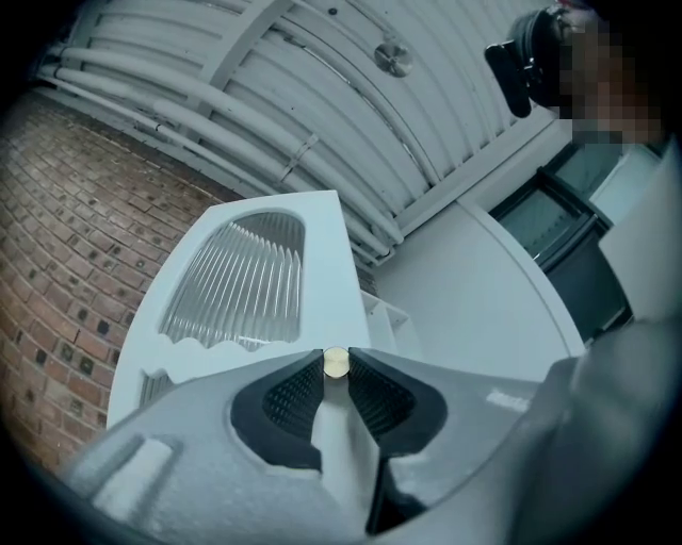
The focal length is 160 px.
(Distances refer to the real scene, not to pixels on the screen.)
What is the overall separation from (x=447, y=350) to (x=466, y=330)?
0.182 m

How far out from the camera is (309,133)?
0.939 metres

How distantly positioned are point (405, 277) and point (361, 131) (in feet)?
3.993

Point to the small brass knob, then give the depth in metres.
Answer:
(334, 363), 0.108 metres

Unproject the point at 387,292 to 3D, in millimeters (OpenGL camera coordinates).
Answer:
(446, -210, -1426)

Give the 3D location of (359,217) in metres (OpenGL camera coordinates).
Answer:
(0.202, 0.493, -1.486)

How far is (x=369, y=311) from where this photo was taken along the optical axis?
70.6 cm

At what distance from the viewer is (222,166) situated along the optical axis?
685mm

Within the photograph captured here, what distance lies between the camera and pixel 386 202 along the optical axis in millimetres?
1421

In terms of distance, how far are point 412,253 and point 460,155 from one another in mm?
1043

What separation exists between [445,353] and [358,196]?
1163 mm

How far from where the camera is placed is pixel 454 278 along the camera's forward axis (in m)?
1.026

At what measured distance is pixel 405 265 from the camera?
1389mm

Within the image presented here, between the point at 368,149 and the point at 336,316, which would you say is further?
the point at 368,149

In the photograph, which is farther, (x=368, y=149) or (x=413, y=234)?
(x=413, y=234)

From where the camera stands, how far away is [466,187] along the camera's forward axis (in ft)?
3.593

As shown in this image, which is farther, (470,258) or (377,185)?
(377,185)

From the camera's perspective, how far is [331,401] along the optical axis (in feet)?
0.343
